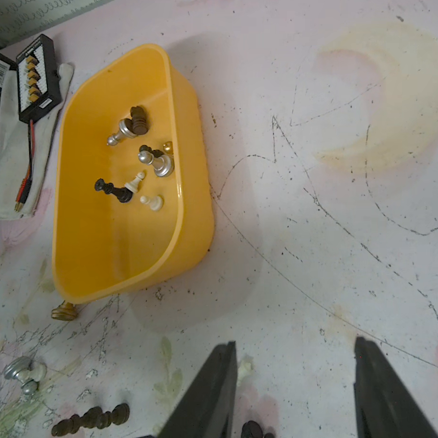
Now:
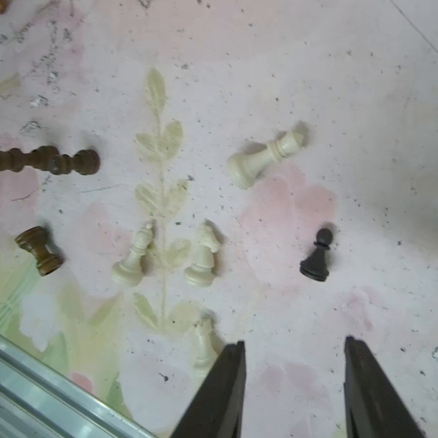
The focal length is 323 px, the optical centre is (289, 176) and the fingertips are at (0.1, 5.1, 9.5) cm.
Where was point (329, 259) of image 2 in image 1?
out of view
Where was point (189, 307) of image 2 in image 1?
out of view
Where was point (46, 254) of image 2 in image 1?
out of view
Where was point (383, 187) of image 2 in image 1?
[302, 388]
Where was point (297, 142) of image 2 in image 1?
[247, 369]
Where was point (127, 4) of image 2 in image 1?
[149, 299]
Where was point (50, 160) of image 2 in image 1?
[98, 418]
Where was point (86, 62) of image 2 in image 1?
[124, 340]
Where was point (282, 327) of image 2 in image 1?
out of view
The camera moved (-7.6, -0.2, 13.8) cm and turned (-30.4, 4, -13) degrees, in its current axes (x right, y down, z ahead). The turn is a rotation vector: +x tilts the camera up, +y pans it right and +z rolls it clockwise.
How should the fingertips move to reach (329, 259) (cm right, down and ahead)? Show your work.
In image 1: out of view, so can't triangulate
Depth ≈ 17.4 cm
Right of the camera ≈ 2.2 cm
Down from the camera ≈ 4.2 cm
From the fingertips = (right, down, depth) − fingertips = (2.2, 4.2, 17.4) − (0.1, 5.1, 9.5) = (2.1, -0.9, 7.9) cm
Between the fingers? no
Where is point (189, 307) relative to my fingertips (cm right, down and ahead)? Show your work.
In image 1: out of view, so can't triangulate
Depth ≈ 20.6 cm
Right of the camera ≈ -6.4 cm
Down from the camera ≈ 7.8 cm
From the fingertips = (right, down, depth) − fingertips = (-6.4, 7.8, 20.6) − (0.1, 5.1, 9.5) = (-6.5, 2.7, 11.1) cm
Between the fingers? no
